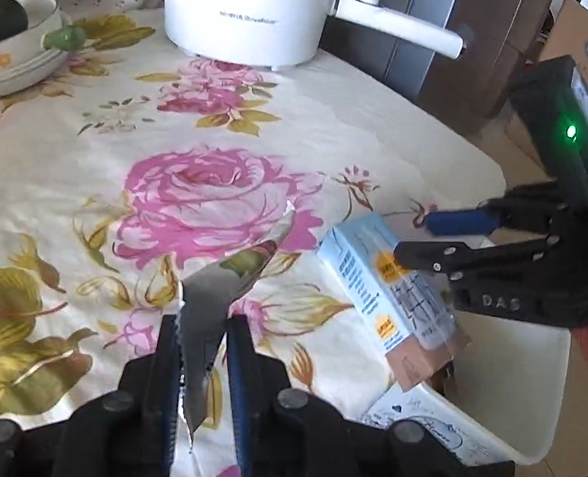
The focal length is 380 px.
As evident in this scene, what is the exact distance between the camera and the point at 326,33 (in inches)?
25.99

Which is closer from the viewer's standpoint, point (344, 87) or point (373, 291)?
point (373, 291)

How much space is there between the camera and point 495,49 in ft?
2.414

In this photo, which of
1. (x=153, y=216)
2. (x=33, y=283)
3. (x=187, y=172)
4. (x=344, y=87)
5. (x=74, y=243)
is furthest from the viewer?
(x=344, y=87)

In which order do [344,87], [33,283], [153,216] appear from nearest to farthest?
[33,283]
[153,216]
[344,87]

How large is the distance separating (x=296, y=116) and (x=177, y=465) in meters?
0.342

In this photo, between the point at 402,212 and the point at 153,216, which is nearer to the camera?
the point at 153,216

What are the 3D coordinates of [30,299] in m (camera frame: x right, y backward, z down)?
(-0.169, -0.203, 0.042)

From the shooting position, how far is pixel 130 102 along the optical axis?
348 mm

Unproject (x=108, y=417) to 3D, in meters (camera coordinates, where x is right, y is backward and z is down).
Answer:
(-0.036, -0.064, 0.037)

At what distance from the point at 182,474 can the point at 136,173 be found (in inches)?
9.06

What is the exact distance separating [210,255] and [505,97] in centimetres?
134.3

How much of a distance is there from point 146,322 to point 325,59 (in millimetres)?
448

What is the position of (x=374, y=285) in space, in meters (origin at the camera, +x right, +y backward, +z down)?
(0.052, -0.241, 0.029)

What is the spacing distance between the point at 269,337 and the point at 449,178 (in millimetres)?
277

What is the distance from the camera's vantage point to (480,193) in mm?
397

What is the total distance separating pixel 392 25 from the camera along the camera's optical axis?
0.455 m

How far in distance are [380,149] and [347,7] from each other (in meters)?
0.214

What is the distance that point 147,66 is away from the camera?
39.7 cm

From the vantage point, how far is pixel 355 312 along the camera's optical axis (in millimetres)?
260

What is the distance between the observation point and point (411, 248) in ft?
0.763

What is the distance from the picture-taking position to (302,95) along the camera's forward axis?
42.9 cm
